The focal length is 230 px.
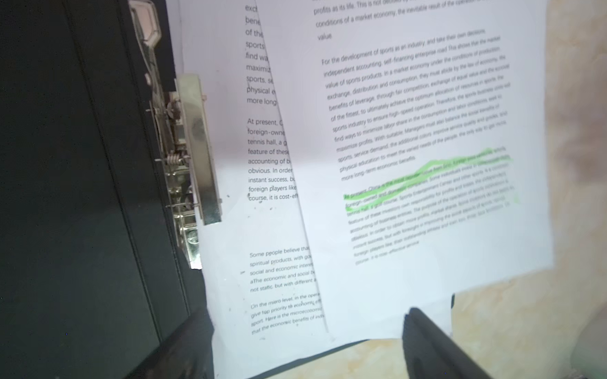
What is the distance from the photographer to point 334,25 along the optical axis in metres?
0.140

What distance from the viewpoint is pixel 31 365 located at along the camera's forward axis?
5.33 inches

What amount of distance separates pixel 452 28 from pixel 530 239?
229mm

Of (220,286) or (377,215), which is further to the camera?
(377,215)

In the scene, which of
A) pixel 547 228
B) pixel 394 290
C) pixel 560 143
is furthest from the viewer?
pixel 547 228

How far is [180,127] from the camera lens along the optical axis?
5.07 inches

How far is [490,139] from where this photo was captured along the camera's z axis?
20.0 centimetres

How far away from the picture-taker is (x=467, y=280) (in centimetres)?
23.4

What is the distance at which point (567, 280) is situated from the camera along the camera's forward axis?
0.294 meters

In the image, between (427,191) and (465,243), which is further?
(465,243)

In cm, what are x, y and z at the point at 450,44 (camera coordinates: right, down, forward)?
(10.6, -9.8, 16.6)

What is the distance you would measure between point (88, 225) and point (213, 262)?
2.69 inches

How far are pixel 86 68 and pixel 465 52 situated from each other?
0.236 m

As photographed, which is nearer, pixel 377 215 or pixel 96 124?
pixel 96 124

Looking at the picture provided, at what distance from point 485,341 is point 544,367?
0.165 metres

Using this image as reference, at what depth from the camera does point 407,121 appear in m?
0.170

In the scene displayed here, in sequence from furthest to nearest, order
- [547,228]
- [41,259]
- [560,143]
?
1. [547,228]
2. [560,143]
3. [41,259]

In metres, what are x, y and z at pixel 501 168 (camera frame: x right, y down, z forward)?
(0.182, -0.018, 0.212)

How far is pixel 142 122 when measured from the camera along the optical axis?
124mm

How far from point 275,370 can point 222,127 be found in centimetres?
18.1

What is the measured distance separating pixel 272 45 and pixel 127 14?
70mm

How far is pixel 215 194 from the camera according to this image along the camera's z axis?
0.122m

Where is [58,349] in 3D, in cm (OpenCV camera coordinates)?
(-14.3, 8.8, 13.8)
